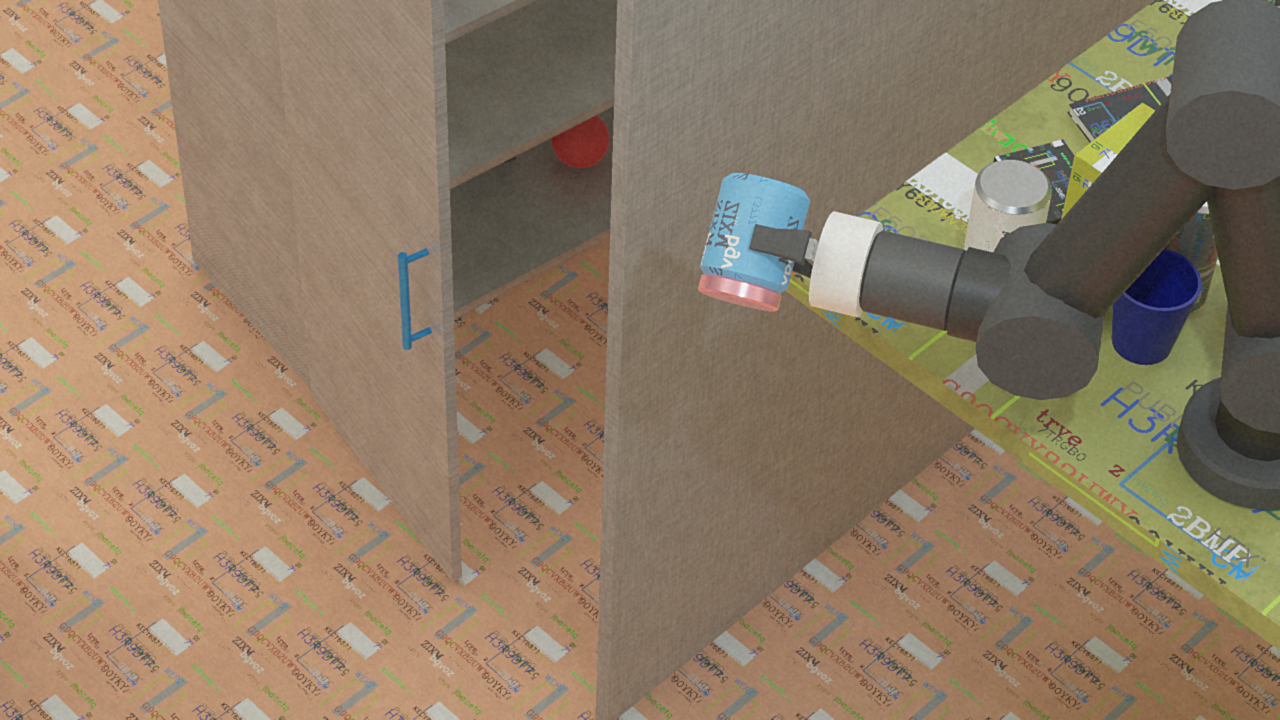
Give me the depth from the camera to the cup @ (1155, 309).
228 cm
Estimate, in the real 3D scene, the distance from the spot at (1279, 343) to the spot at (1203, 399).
17 cm
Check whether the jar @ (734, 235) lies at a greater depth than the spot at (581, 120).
no
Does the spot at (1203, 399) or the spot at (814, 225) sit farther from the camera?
the spot at (814, 225)
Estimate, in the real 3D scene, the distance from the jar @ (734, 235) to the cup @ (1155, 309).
37 cm
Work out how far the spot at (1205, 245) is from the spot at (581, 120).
133 cm
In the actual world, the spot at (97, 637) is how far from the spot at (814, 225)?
104 cm
